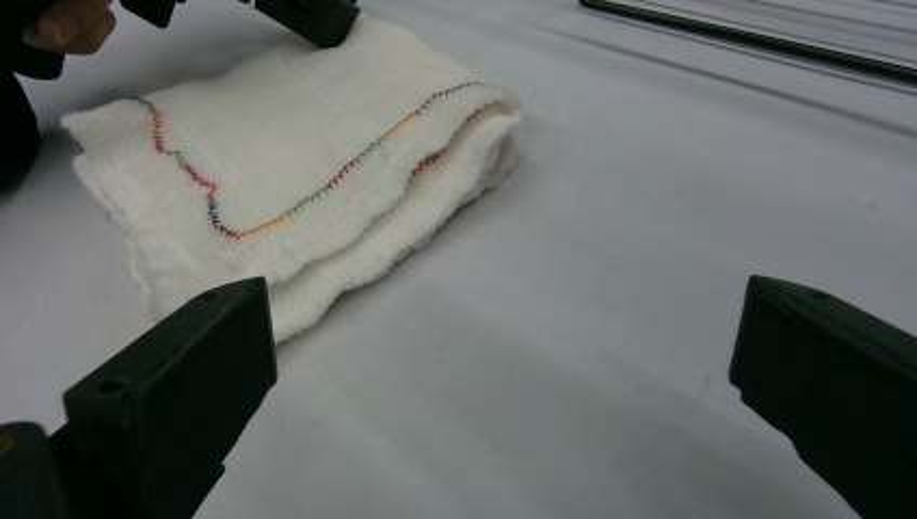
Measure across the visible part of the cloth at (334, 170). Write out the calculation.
Real size ≈ 14.7 cm
Edges: (129, 243), (519, 106)
Size in the image = √((519 - 129)² + (243 - 106)²) = 413 px
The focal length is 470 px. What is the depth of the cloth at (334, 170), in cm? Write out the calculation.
Distance = focal length · real size / size in the image = 470 · 14.7 / 413 = 16.7 cm
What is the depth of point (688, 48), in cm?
19.7
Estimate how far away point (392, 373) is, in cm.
13.8
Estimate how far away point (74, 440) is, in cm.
5.7
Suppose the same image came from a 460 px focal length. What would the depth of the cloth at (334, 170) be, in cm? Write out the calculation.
Distance = focal length · real size / size in the image = 460 · 14.7 / 413 = 16.4 cm
